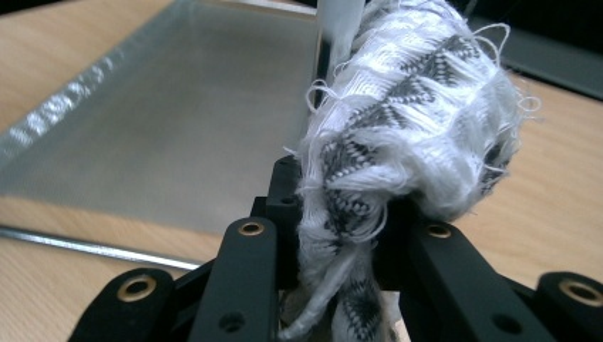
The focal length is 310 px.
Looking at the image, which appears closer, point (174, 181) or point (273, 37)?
point (174, 181)

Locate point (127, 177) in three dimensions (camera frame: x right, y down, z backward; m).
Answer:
(-0.140, 0.005, -0.249)

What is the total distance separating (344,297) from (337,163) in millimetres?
35

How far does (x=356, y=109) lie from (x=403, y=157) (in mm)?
15

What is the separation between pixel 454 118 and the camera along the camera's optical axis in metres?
0.069

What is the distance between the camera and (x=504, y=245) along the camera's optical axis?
238mm

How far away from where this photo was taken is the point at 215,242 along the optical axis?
217 mm

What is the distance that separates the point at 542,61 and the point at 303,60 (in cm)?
143.6

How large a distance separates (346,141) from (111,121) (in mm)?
298

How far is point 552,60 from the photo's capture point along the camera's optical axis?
4.348 feet

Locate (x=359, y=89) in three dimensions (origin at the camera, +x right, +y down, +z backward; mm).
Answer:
(14, -19, -72)

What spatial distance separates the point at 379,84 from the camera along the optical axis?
0.072 m

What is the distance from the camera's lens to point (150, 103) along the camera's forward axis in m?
0.319

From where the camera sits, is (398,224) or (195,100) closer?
(398,224)

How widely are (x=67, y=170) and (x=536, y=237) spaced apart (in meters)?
0.383

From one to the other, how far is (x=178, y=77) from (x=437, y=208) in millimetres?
354

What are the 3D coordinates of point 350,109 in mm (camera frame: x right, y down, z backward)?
(11, -14, -71)

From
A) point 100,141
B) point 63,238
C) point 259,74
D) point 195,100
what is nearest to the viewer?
point 63,238

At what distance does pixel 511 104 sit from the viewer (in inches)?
3.05

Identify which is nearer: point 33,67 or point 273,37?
point 33,67

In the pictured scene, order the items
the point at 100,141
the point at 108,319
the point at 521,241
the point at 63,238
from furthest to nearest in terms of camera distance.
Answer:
1. the point at 100,141
2. the point at 521,241
3. the point at 63,238
4. the point at 108,319

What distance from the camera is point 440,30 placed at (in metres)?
0.079

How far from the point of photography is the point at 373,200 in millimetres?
70
